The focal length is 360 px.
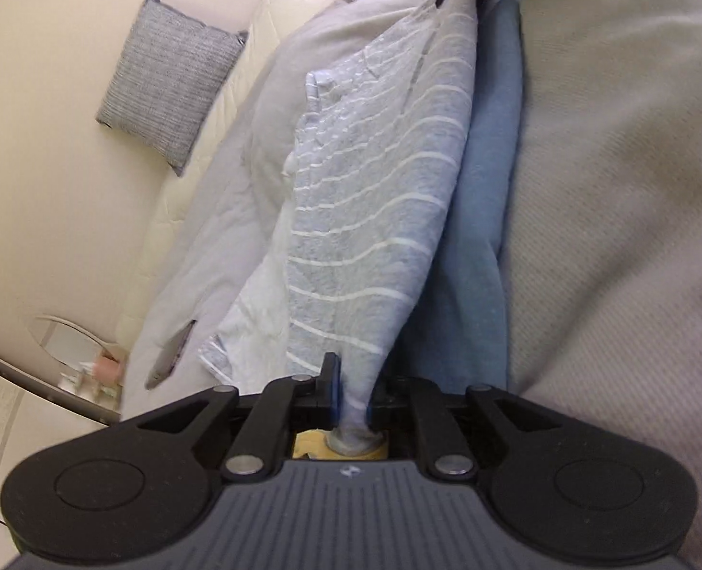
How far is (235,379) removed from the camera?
0.25m

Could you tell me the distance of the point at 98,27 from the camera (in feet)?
2.20

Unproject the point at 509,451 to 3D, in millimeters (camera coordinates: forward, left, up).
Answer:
(60, -31, -33)

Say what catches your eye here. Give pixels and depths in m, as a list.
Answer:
- folded blue garment [481, 238]: 0.117 m

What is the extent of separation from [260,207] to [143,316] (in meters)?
0.93

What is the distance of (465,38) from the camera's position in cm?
13.8

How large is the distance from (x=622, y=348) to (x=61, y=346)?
6.741 ft

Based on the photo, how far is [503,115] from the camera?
127mm

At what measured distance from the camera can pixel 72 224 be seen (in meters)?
1.04

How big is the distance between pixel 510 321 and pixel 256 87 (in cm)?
76.3

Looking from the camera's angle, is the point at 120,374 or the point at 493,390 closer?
the point at 493,390

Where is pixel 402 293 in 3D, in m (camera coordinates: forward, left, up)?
(0.120, -0.017, -0.003)

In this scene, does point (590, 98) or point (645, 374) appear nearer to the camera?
point (645, 374)

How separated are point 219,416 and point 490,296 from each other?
8.9 cm

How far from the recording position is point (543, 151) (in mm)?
108

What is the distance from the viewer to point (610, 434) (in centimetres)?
5.8

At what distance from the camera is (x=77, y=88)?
2.531ft

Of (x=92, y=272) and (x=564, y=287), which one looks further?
(x=92, y=272)
